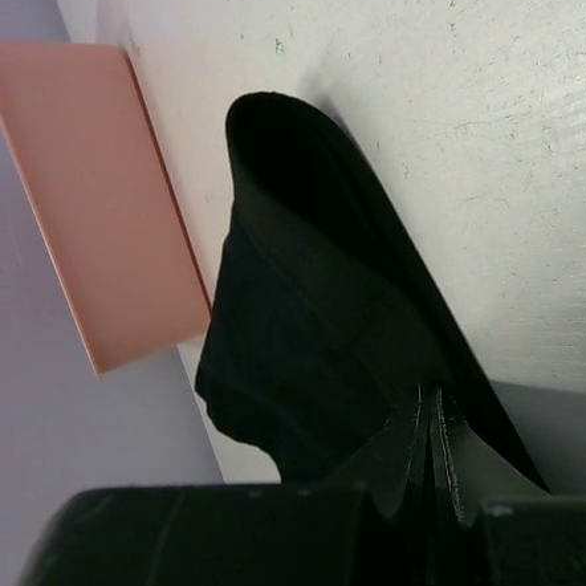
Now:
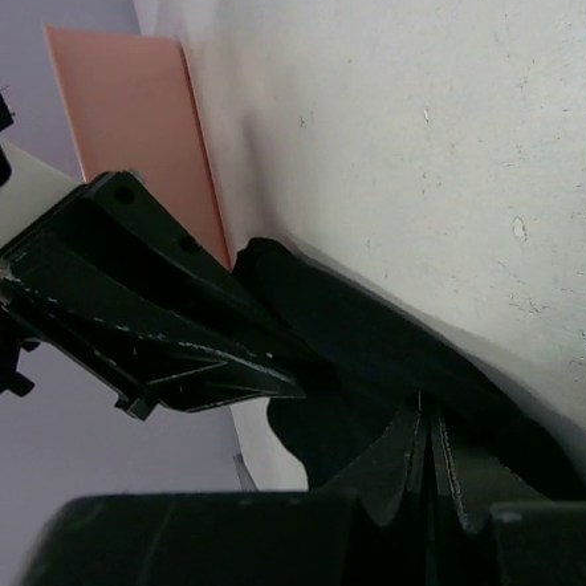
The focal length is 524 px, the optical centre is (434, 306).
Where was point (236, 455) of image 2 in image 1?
hidden
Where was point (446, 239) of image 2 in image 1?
[491, 70]
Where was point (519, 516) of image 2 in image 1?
on the gripper
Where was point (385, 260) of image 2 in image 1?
[402, 155]
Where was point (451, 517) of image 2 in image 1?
on the gripper
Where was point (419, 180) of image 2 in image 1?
[445, 14]
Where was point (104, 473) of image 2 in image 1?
hidden
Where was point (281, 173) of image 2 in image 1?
hidden
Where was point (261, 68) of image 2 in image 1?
[221, 15]
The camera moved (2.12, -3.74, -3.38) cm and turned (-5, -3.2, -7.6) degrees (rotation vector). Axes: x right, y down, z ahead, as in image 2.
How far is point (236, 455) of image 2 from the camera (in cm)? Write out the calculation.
Same point in image 1: hidden, so can't triangulate
Depth by eye: about 76.2 cm
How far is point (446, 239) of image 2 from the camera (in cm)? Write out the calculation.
Same point in image 1: (491, 70)
Lens distortion: small
Without the rotation = (491, 70) rotated by (5, 3.2, 7.6) degrees = (560, 22)
Disparity in y = 22 - 239 = -217 px
Pixels from centre = 22 - 306 = -284 px
Depth = (focal length * move down - pixels from centre * move ahead) / disparity = (524 * (-3.74) - (-284) * (-3.38)) / (-217) = (-1959.76 - 959.92) / (-217) = -2919.68 / (-217) = 13.5 cm
